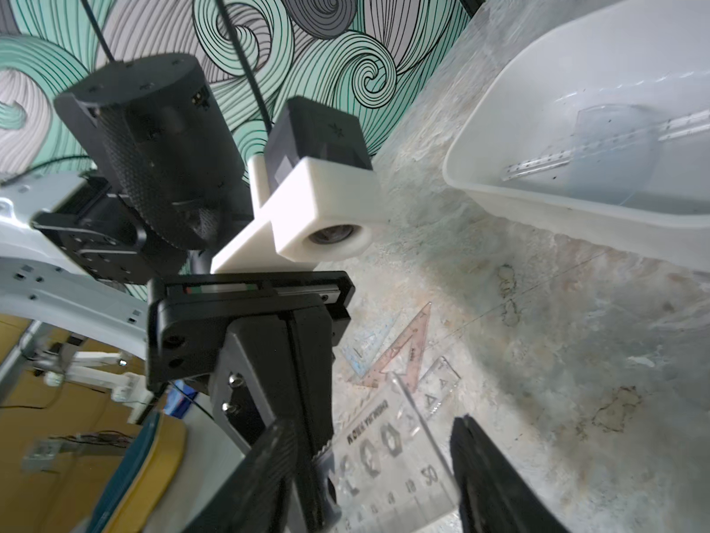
Estimate depth: pixel [284, 450].
A) 20 cm
B) 4 cm
C) 9 cm
D) 42 cm
=> C) 9 cm
Pixel [49, 55] from pixel [427, 244], distance?
A) 107 cm
B) 41 cm
C) 66 cm
D) 171 cm
=> C) 66 cm
Give me the depth of pixel [49, 55].
A) 89 cm
B) 50 cm
=> B) 50 cm
How much further from the lens than pixel [73, 107] is pixel [427, 244]?
A) 19 cm
B) 10 cm
=> A) 19 cm
Pixel [403, 360] is less than 10 cm from camera, true?
A) Yes
B) No
=> B) No
Which is closer to where the photo was taken from, pixel [339, 145] or pixel [653, 513]?
A) pixel [653, 513]
B) pixel [339, 145]
=> B) pixel [339, 145]
